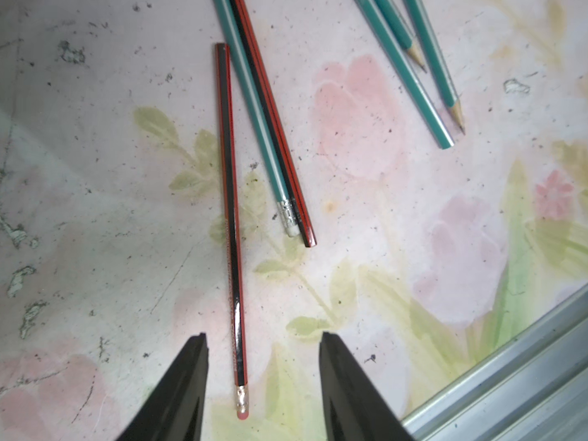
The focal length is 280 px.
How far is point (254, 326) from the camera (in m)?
0.160
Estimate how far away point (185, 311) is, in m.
0.155
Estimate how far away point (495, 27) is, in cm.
16.6
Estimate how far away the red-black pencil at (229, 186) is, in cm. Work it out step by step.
Real span ≈ 19.4 cm
Opposite edges: (221, 43), (243, 419)
Apparent span = √((243 - 221)² + (419 - 43)²) = 377 px
Depth = focal length × real span / apparent span = 280 × 19.4 / 377 = 14.4 cm
